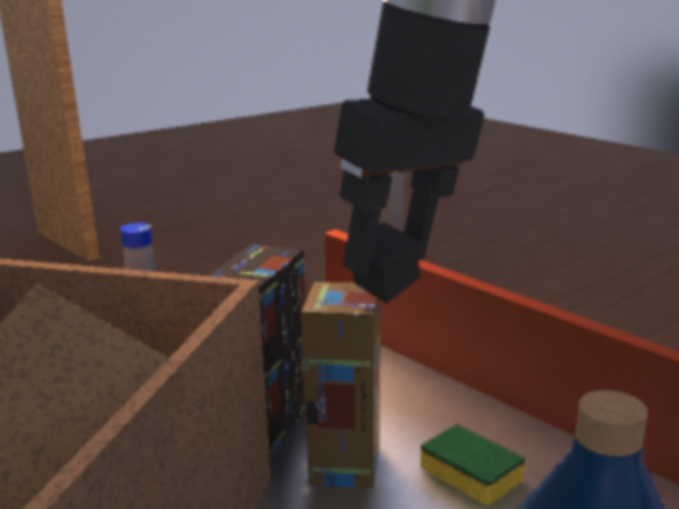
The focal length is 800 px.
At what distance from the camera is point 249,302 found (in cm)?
72.1

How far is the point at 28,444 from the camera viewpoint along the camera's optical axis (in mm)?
511

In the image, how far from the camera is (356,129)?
0.540m

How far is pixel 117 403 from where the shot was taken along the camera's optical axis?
0.555 m

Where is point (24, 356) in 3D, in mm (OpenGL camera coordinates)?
(-208, -68, -548)

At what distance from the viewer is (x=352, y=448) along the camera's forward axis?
0.783 m

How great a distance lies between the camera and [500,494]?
773mm

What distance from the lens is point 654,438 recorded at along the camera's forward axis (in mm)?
796

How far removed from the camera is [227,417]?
687 millimetres

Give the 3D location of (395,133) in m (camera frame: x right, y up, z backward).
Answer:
(0.038, 0.080, -0.536)
